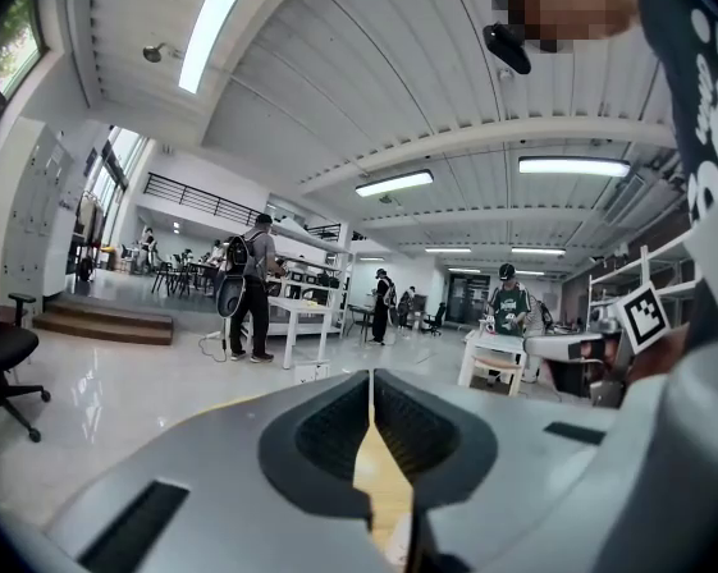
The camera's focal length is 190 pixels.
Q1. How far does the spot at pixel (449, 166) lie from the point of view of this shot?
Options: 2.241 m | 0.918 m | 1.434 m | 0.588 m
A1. 2.241 m

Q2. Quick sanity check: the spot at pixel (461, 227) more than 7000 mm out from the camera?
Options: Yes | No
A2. No

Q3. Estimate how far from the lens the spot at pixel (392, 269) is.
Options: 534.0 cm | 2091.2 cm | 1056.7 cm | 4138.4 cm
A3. 534.0 cm

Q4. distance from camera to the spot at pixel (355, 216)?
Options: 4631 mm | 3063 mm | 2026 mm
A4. 4631 mm

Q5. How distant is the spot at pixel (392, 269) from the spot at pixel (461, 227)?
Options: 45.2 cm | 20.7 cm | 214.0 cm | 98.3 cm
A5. 214.0 cm

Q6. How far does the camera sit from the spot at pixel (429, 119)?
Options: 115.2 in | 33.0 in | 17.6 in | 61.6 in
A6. 61.6 in

